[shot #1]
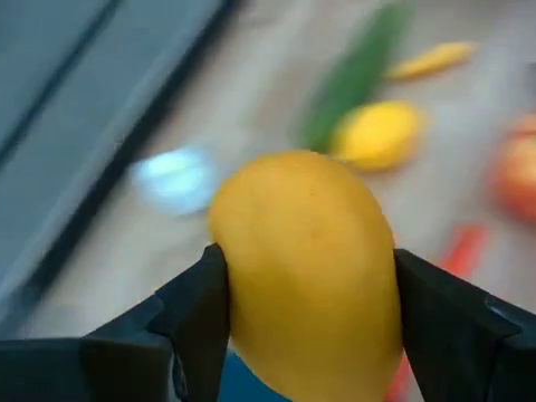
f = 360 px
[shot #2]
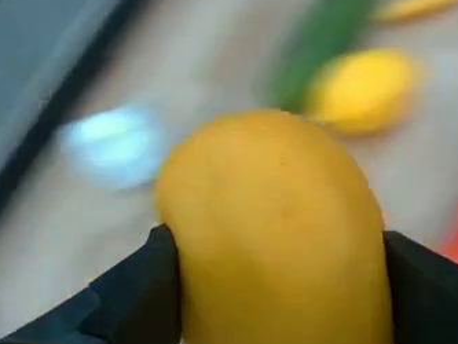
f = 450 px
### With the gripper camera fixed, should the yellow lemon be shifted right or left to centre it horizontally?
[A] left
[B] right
[A]

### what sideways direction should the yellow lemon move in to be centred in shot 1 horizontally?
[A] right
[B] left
[B]

